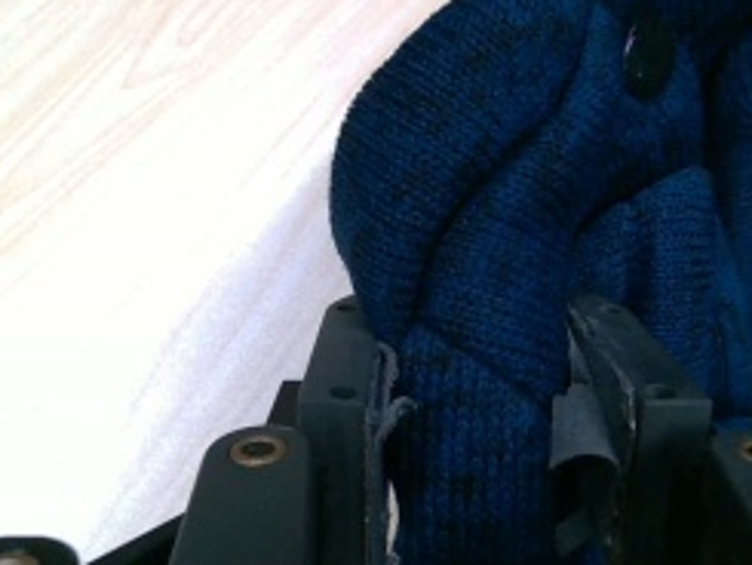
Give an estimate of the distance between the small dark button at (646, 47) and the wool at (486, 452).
~0.063 m
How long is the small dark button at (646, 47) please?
~0.012 m
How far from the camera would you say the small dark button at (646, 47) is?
~0.097 m
